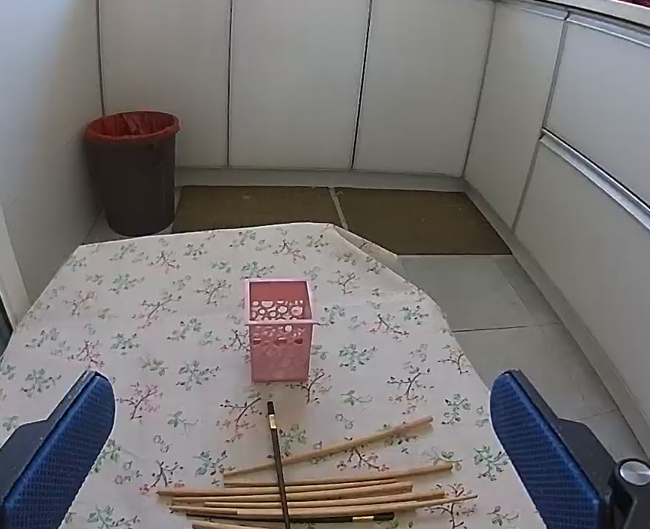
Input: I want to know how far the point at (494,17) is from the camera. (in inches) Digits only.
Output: 49.6
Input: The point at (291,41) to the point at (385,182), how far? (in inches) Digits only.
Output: 23.2
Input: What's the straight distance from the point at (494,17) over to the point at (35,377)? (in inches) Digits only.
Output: 59.4
